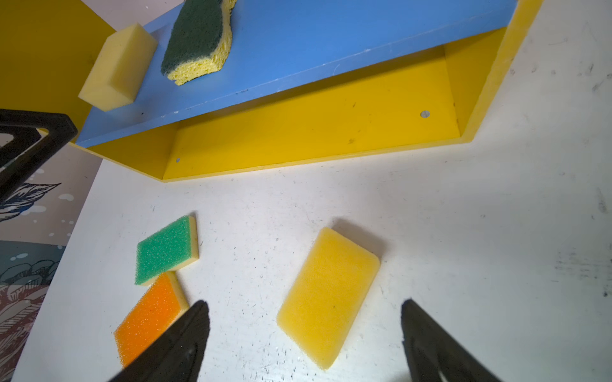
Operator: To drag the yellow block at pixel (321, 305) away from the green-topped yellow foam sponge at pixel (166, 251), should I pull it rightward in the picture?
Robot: yes
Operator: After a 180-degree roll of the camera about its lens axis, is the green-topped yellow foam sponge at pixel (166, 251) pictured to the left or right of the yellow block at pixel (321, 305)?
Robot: right
